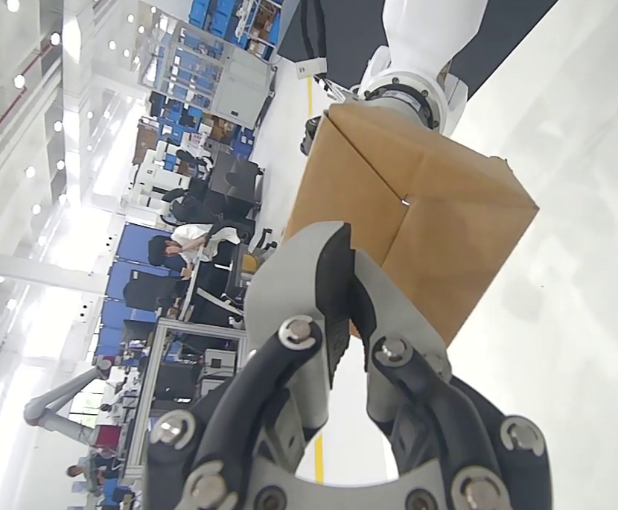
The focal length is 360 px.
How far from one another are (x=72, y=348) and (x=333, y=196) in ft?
24.49

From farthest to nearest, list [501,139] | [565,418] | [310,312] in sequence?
[501,139] → [565,418] → [310,312]

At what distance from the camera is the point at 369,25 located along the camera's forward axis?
0.96m

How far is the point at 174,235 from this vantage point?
3.50 m

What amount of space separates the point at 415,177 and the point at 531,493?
10.3cm

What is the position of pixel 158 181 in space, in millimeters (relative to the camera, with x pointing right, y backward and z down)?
(-1877, -4618, -924)

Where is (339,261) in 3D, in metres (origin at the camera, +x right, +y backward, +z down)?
(0.010, -0.114, 0.002)

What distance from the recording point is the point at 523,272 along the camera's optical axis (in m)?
0.40

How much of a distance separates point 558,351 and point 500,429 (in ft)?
1.17

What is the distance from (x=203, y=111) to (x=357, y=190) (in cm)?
611.4

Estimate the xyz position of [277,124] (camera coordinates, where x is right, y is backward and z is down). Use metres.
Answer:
(-0.440, -5.026, -1.822)

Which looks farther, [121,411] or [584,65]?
[121,411]

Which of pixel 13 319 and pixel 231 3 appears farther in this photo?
pixel 13 319

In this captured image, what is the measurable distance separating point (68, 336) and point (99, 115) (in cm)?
398.6

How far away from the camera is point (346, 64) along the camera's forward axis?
1.06 meters

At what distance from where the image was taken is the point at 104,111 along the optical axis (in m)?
6.77

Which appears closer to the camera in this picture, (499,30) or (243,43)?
(499,30)

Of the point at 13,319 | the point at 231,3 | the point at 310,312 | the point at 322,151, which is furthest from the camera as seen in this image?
the point at 13,319

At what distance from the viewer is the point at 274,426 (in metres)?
0.08

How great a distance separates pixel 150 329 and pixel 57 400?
2.787ft

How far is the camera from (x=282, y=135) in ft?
15.22

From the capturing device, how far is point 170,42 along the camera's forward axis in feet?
17.57

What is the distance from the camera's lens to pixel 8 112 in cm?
585.8
